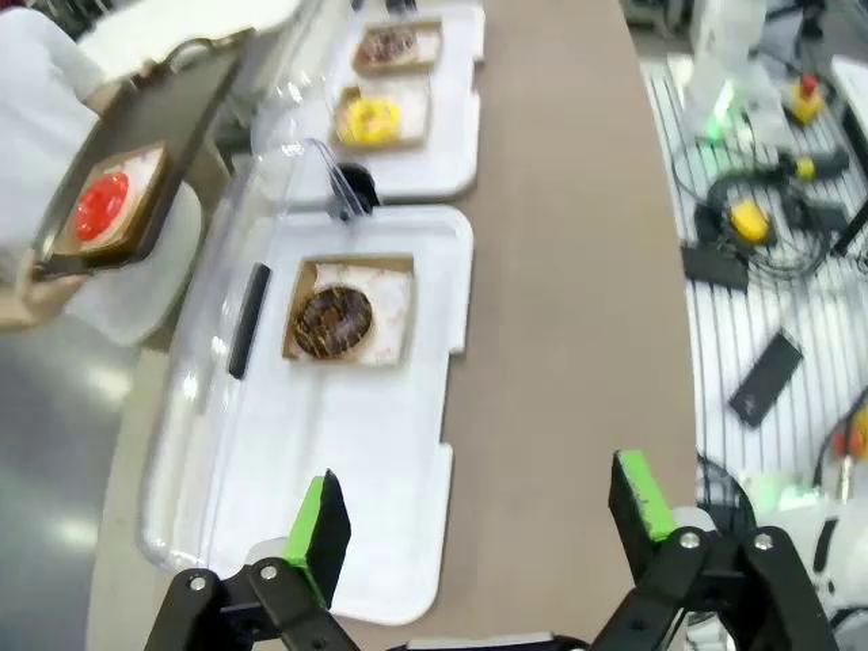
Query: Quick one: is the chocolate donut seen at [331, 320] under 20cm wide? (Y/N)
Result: Y.
